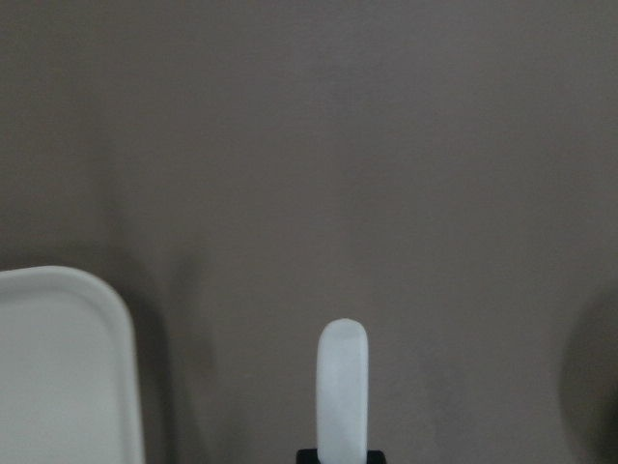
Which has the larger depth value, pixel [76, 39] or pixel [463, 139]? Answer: pixel [463, 139]
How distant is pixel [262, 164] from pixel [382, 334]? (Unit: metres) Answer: 0.111
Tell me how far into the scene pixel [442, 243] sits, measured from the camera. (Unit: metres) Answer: 0.257
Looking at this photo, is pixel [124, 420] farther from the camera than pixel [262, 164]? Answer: Nope
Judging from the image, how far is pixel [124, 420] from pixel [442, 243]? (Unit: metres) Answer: 0.186
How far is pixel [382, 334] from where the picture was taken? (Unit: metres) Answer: 0.242
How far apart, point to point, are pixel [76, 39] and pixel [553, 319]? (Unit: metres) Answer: 0.303
